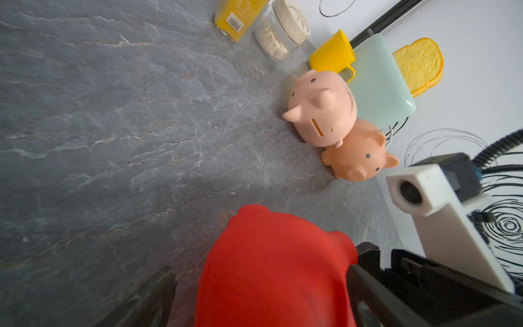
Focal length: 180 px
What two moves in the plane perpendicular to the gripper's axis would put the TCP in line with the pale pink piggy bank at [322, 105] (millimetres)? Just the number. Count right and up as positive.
89, 42
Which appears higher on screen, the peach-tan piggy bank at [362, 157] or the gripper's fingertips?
the peach-tan piggy bank at [362, 157]
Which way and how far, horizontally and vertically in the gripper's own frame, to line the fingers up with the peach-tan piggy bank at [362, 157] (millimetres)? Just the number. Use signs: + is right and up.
176, -42
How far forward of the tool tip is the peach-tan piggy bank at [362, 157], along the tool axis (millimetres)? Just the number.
224
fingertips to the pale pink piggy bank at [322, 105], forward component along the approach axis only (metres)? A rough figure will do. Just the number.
0.21
